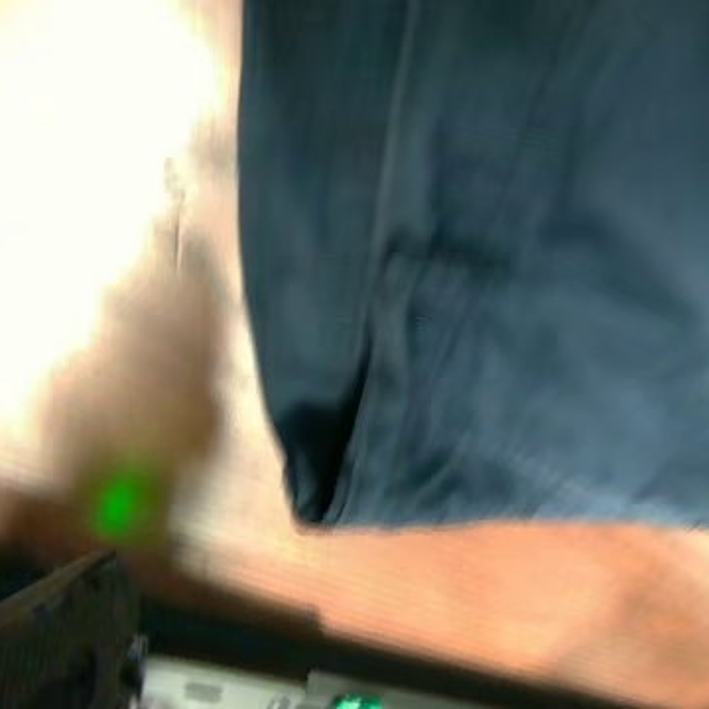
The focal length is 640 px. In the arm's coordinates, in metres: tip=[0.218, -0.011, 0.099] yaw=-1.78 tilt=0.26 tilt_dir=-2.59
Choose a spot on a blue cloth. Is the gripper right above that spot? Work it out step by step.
Blue cloth: at (652, 233)
Where the gripper would land: (364, 238)
Offset right in the image ≈ 0.090 m
Offset up in the image ≈ -0.003 m
Image right, in the arm's axes = (cos(yaw), sin(yaw)) = (cos(-1.78), sin(-1.78)) = (-0.208, -0.978)
Image up, in the arm's axes = (-sin(yaw), cos(yaw)) = (0.978, -0.208)
Move = offset right × image right + offset up × image up = 0.090 × (-0.208, -0.978) + (-0.003) × (0.978, -0.208) = (-0.022, -0.087) m
Target = tip + move = (0.218, -0.011) + (-0.022, -0.087) = (0.196, -0.098) m
Length of the move = √((-0.022)² + (-0.087)²) = 0.090 m
Lined up (within 0.02 m)? 0.090 ≥ 0.02, so no
